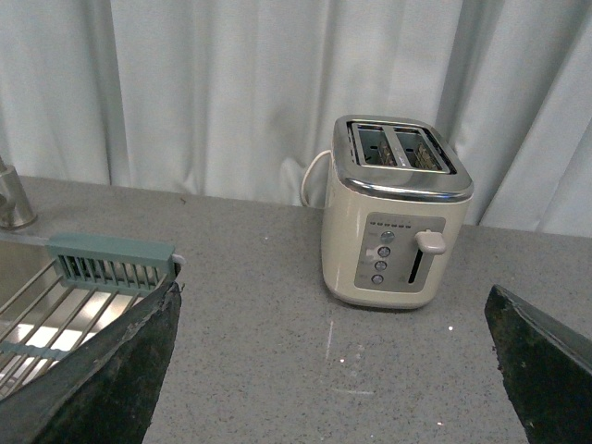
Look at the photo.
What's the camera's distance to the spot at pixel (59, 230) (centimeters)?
57.9 centimeters
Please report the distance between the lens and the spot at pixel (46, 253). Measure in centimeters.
55.1 centimeters
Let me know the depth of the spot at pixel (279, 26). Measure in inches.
20.6 inches
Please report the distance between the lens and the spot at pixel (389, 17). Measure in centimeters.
50.6 centimeters
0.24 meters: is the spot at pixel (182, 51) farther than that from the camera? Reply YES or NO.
YES
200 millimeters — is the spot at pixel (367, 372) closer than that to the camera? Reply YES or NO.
NO
